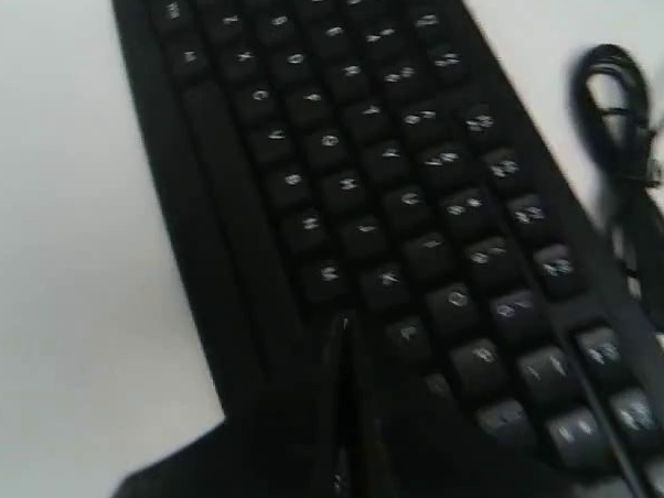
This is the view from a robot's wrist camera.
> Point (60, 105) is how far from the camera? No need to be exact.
~24 centimetres
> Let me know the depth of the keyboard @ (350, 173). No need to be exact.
~20 centimetres
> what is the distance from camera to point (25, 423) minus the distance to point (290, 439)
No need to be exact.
~14 centimetres
